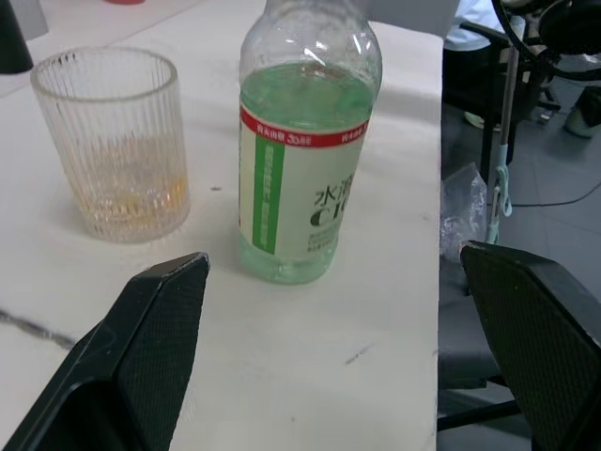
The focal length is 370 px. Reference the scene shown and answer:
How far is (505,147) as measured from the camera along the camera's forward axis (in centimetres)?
105.8

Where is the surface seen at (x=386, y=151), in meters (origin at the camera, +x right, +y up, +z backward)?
(0.078, 0.066, -0.334)

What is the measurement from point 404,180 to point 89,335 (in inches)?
10.89

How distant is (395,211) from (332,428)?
161 millimetres

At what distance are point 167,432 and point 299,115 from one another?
11.6 centimetres

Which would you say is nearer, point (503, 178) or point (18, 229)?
point (18, 229)

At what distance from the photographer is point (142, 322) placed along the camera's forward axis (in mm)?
64

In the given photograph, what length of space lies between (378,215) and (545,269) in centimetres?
19.7

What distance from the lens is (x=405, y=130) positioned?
369 millimetres

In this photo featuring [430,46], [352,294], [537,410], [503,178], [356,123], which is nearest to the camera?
[537,410]

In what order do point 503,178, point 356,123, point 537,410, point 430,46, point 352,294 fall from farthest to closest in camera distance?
point 503,178 > point 430,46 > point 352,294 > point 356,123 > point 537,410

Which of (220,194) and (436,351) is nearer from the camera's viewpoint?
(436,351)

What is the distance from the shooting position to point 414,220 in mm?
269

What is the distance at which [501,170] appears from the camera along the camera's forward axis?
1.089 meters

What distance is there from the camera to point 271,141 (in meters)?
0.155

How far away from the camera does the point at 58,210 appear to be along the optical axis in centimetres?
23.7

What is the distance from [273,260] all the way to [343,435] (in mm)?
91

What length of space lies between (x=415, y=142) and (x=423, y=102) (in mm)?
96

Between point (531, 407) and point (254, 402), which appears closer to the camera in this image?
point (531, 407)

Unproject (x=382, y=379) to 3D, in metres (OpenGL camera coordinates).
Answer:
(0.041, -0.076, -0.181)

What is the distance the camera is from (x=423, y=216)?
0.899 feet

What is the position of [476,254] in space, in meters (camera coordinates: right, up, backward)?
(0.045, -0.007, -0.093)

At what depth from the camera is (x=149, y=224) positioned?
22.4cm
